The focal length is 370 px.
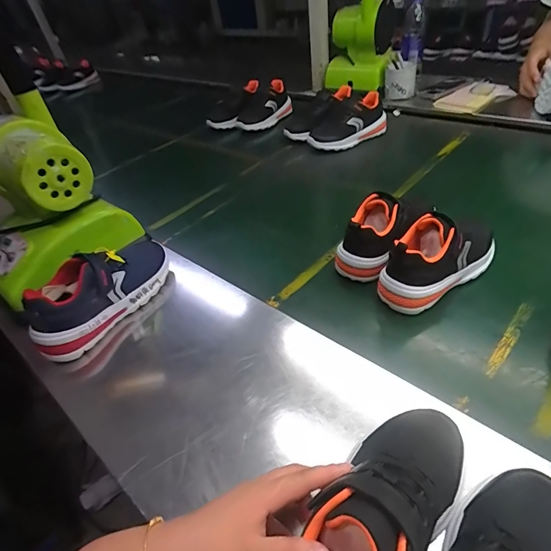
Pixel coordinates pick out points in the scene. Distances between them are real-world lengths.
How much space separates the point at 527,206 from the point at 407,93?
52.7 centimetres

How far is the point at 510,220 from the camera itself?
1.20 metres

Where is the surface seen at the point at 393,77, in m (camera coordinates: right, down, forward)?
(0.345, -0.579, 1.073)

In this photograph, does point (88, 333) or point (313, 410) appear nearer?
point (313, 410)

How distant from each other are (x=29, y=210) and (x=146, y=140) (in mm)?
886

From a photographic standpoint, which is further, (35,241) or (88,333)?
(35,241)

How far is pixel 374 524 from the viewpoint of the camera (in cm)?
23.5

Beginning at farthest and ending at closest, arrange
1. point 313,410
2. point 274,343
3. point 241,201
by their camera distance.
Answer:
point 241,201
point 274,343
point 313,410

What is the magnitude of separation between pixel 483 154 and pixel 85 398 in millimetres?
1206

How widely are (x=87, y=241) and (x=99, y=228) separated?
0.090 ft

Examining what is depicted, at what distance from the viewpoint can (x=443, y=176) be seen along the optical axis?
44.99 inches

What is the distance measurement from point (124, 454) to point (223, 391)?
0.12 metres

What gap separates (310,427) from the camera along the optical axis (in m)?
0.38

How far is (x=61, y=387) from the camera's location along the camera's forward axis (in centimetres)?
47.8

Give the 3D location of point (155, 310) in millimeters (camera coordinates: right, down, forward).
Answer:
(-187, 55, 572)

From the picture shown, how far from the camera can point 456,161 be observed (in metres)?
1.12

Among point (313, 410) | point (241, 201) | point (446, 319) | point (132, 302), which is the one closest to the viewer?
point (313, 410)

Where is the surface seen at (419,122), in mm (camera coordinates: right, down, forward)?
(444, -470, 1132)

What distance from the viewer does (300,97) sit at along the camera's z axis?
1.21 m

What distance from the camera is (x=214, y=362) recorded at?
0.46 meters

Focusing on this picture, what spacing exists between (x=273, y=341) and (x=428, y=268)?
0.23m

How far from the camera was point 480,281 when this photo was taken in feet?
4.28

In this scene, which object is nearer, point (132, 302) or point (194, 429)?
point (194, 429)
